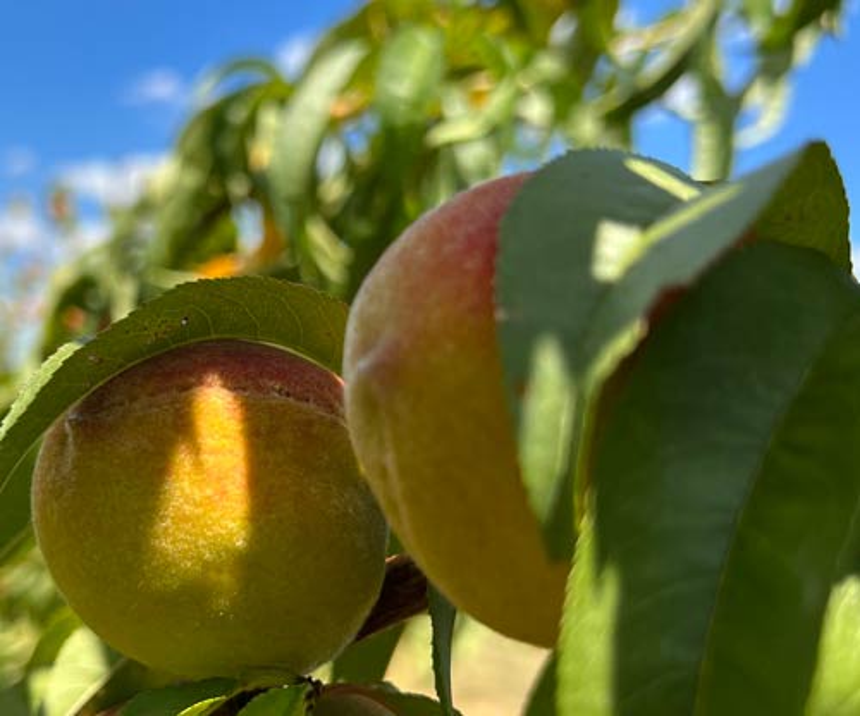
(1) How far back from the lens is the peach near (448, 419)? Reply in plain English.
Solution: Roughly 273 mm from the viewpoint.
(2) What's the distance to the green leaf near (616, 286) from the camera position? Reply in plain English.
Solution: Roughly 240 mm from the viewpoint.
